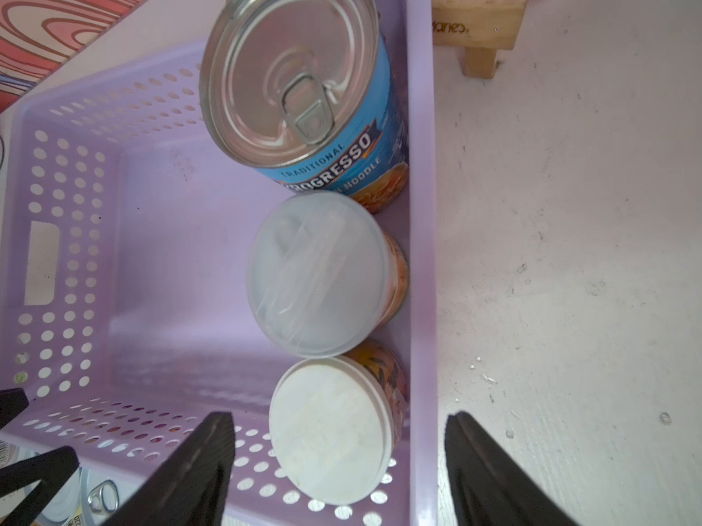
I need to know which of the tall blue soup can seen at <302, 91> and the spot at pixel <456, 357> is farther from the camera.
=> the spot at pixel <456, 357>
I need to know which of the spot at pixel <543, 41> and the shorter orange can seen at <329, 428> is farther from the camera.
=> the spot at pixel <543, 41>
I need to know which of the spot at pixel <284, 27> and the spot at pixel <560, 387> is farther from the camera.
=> the spot at pixel <560, 387>
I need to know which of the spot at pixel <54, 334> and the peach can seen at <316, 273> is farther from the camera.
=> the spot at pixel <54, 334>
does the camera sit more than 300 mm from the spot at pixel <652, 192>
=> no
